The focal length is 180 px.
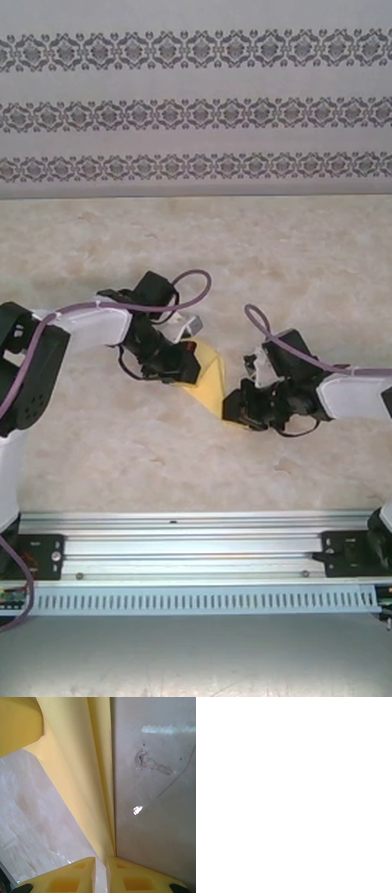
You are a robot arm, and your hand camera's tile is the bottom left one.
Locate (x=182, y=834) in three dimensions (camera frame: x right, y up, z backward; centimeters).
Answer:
(2.8, -1.3, -5.8)

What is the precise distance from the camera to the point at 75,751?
78mm

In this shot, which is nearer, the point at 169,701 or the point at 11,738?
the point at 169,701

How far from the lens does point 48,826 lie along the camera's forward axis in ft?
0.43

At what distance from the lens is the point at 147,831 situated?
0.07 metres

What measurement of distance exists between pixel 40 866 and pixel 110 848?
117mm

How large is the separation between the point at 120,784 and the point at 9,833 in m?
0.20

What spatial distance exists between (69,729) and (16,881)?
0.936ft

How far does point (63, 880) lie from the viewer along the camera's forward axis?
70 mm

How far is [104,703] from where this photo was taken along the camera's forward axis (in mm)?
63

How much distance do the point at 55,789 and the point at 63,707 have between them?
50 millimetres

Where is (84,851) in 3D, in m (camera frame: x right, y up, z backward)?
(-0.008, -0.034, -0.106)

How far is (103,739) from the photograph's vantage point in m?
0.07

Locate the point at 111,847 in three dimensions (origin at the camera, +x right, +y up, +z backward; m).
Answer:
(0.006, -0.025, -0.084)

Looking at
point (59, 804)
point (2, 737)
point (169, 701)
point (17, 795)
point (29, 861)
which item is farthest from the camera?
point (29, 861)

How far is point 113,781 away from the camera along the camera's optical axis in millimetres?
74

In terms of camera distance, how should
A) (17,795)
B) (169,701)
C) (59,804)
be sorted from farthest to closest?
(17,795) > (59,804) > (169,701)

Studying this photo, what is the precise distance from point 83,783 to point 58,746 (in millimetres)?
24

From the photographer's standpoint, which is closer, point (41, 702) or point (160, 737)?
point (160, 737)

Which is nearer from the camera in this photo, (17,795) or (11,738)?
(11,738)

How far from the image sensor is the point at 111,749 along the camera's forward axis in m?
0.07

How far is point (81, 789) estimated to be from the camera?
0.09m

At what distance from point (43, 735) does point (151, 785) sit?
0.212 ft
